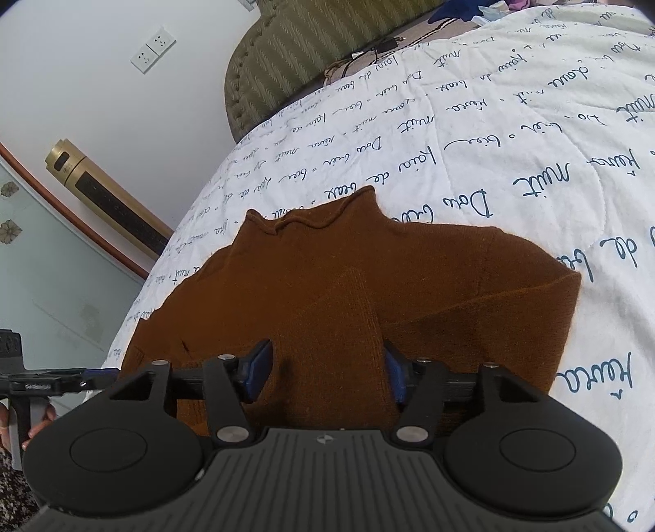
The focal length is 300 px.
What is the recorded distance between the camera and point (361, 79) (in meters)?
0.41

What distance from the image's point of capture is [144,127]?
0.91 meters

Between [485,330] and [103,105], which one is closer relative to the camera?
[485,330]

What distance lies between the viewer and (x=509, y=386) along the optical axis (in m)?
0.07

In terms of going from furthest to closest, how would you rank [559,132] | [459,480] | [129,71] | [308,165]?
[129,71] > [308,165] > [559,132] > [459,480]

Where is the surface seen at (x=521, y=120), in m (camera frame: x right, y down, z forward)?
(0.162, -0.128, 0.189)

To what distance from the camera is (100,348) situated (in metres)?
0.82

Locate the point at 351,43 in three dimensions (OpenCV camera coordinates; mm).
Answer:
(104, -868, 899)

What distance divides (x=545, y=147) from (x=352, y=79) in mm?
366

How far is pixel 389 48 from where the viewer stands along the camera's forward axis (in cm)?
72.5

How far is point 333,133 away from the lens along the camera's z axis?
0.38 meters

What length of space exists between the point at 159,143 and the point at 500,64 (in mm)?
1132

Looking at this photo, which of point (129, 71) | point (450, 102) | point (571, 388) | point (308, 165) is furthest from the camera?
point (129, 71)

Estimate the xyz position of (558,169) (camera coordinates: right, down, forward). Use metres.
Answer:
(0.155, -0.070, 0.149)

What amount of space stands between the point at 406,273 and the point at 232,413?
0.14 meters

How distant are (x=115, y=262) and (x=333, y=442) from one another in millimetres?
1429

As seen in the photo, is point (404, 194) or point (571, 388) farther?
point (404, 194)

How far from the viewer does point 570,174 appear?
0.464 ft

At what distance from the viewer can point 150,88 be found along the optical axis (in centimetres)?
83.6

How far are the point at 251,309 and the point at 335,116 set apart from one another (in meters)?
0.30

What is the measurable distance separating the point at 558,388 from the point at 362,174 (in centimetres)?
24.5

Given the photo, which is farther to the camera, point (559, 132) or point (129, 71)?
point (129, 71)

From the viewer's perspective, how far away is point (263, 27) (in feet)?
2.61
